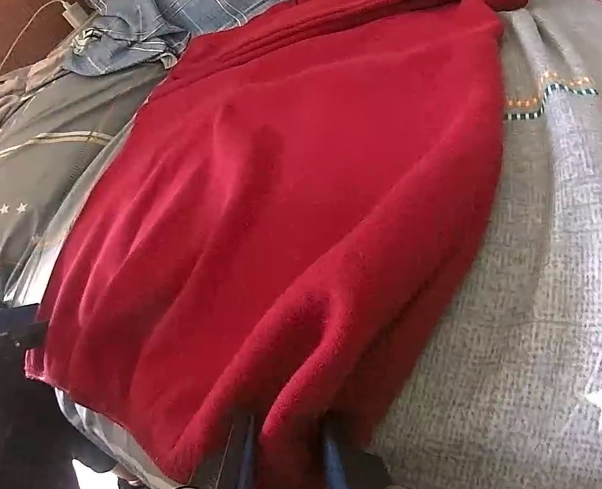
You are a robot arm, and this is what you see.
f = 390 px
| farther of the point at (238, 488) and the point at (104, 336) | The point at (104, 336). |
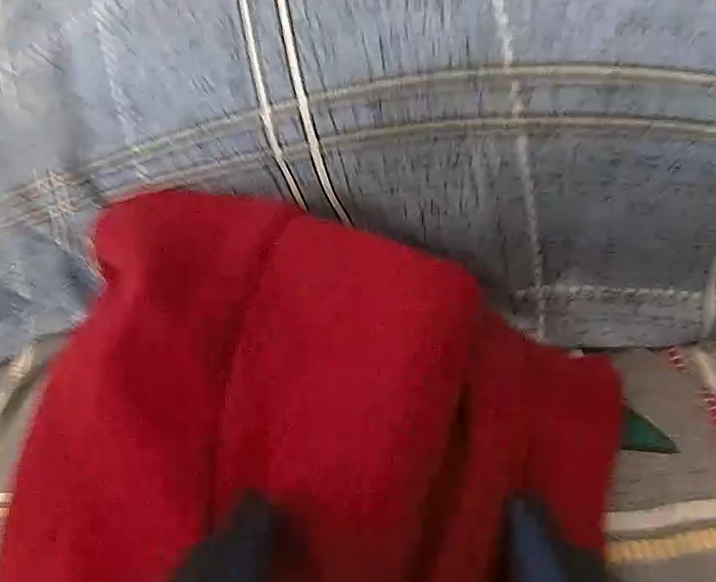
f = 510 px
| farther of the point at (648, 95) and the point at (260, 11) | The point at (260, 11). |
